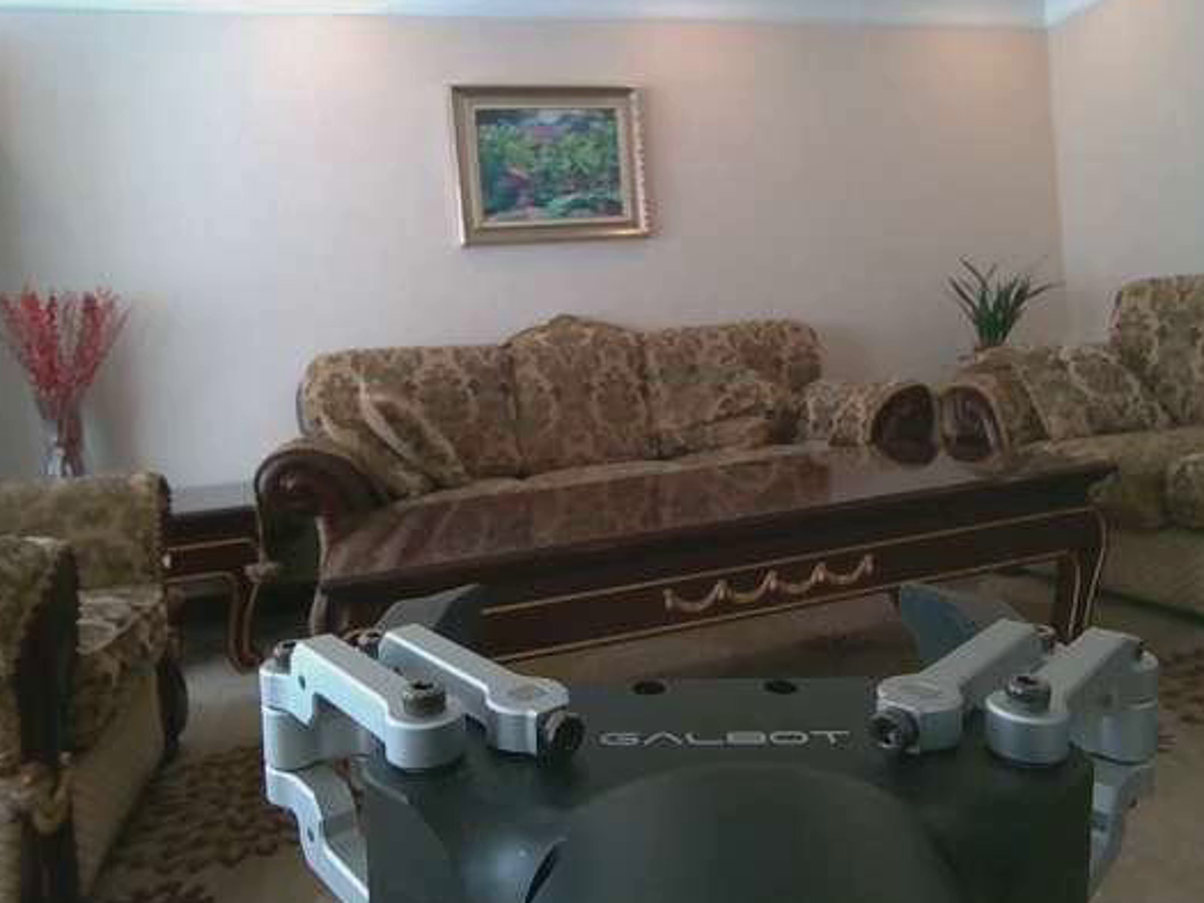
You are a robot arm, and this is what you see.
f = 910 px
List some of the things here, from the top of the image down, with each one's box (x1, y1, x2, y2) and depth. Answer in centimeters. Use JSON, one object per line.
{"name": "framed painting", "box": [452, 87, 651, 245], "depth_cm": 370.7}
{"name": "brown floral sofa", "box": [257, 316, 936, 573], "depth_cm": 345.8}
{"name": "patterned cushion", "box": [507, 316, 654, 472], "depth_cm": 347.2}
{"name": "patterned cushion", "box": [1016, 346, 1170, 440], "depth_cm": 280.0}
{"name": "patterned cushion", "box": [298, 346, 523, 479], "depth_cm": 332.8}
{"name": "patterned cushion", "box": [360, 385, 470, 488], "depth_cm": 279.8}
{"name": "clear glass vase", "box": [39, 401, 85, 479], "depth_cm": 307.4}
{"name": "dark wooden coffee table", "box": [319, 449, 1115, 658], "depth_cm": 169.0}
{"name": "wooden side table", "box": [165, 484, 275, 669], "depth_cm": 262.9}
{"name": "patterned cushion", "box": [71, 587, 167, 749], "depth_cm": 159.8}

